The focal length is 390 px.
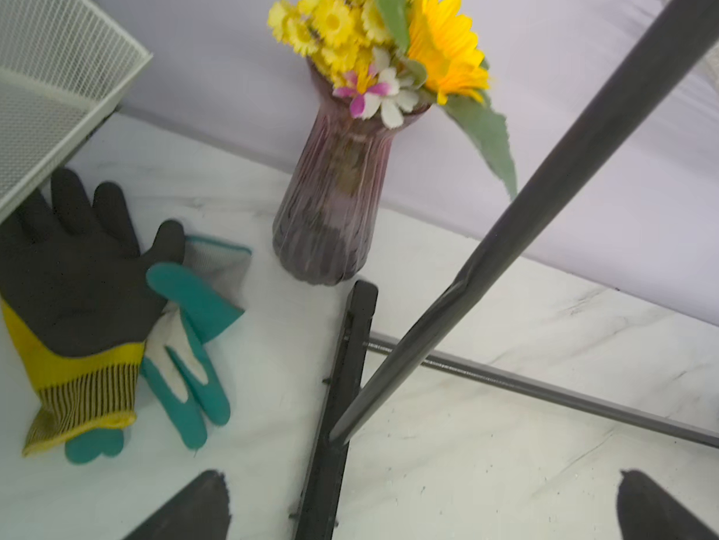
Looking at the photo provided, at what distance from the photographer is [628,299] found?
0.562m

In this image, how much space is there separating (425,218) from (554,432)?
0.311 m

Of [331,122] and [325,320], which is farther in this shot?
[325,320]

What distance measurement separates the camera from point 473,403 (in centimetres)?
40.4

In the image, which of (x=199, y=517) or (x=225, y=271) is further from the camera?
(x=225, y=271)

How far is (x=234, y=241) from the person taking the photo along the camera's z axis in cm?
44.2

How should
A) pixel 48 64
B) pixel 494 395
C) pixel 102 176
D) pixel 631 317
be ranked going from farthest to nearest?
pixel 631 317
pixel 102 176
pixel 494 395
pixel 48 64

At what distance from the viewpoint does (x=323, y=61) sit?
0.831ft

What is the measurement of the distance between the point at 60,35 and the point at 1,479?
0.264 meters

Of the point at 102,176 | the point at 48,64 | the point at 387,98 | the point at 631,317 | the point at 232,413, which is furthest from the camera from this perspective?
the point at 631,317

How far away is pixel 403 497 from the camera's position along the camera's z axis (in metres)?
0.342

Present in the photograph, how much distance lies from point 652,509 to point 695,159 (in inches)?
20.30

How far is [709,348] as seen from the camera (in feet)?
1.812

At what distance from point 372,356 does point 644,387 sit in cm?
38.4

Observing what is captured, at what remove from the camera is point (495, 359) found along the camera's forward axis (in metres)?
0.442

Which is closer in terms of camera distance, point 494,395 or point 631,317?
point 494,395

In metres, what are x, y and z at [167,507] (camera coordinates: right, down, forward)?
(-0.037, 0.044, 0.086)

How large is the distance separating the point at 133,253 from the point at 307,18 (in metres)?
0.253

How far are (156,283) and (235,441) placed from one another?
13.1 centimetres

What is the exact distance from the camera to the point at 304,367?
0.384m

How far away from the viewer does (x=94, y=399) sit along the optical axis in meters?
0.301

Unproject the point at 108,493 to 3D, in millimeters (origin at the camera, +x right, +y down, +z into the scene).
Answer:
(-169, 145, 306)

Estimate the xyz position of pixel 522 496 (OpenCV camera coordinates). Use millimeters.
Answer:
(161, 209, 363)
